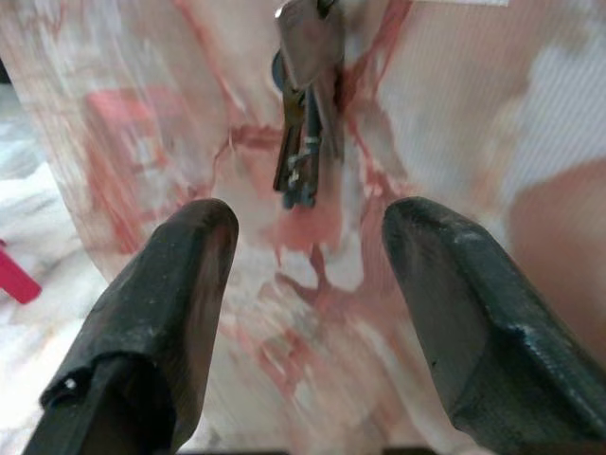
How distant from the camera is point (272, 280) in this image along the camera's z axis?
0.198m

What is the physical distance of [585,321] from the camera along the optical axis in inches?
3.10

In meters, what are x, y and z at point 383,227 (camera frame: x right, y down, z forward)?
(0.025, 0.002, 0.115)

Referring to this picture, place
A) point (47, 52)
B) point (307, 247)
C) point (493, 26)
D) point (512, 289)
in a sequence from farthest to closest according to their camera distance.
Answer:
point (47, 52)
point (307, 247)
point (493, 26)
point (512, 289)

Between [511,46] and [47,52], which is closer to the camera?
[511,46]

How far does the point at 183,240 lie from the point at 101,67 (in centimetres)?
26.8

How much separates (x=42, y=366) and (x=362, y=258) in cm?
117.7

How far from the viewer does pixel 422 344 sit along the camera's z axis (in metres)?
0.087

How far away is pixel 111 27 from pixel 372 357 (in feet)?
0.796

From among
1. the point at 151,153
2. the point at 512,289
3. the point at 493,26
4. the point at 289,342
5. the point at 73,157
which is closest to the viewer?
the point at 512,289

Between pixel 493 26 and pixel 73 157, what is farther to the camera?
pixel 73 157

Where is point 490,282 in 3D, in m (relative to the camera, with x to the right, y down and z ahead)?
(0.032, 0.010, 0.063)

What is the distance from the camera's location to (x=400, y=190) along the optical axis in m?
0.114

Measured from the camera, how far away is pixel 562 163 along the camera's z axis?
3.13 inches

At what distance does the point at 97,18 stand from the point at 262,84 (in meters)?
0.177

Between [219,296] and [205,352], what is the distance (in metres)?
0.016

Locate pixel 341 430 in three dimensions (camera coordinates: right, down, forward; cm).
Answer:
(2.1, 11.3, 20.4)

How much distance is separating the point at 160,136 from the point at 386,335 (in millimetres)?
181

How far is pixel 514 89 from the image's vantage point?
0.084 meters

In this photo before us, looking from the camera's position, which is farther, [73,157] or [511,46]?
[73,157]

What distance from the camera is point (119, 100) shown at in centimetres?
27.3

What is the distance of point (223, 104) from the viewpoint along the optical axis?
16.9 cm

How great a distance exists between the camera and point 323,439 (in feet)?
0.741
